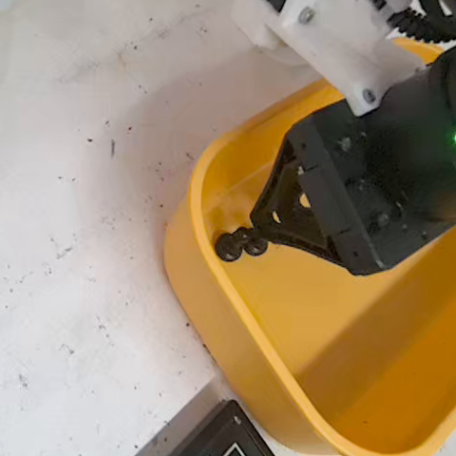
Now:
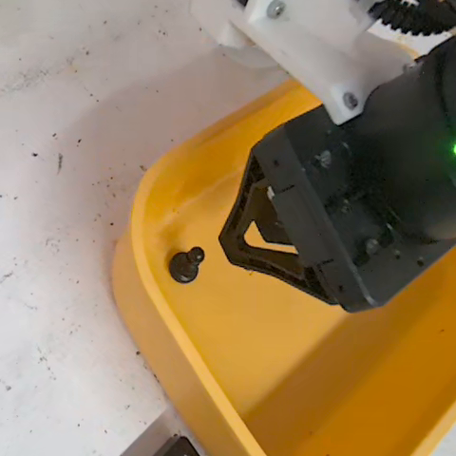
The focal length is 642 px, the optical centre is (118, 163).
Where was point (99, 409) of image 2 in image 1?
[154, 374]
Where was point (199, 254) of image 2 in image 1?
[243, 234]
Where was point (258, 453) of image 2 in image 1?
[309, 409]
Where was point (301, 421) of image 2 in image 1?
[347, 384]
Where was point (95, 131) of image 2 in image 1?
[144, 120]
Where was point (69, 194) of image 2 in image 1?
[122, 177]
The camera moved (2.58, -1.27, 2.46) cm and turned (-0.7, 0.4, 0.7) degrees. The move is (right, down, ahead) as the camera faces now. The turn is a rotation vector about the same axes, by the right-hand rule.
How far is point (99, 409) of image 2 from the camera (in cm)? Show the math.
Same point in image 1: (154, 374)
Lens distortion: small, but non-square pixels can throw off triangulation
Estimated depth ≈ 30.2 cm
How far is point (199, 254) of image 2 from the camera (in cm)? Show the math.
Same point in image 1: (243, 234)
Lens distortion: small, but non-square pixels can throw off triangulation
Estimated depth ≈ 33.2 cm
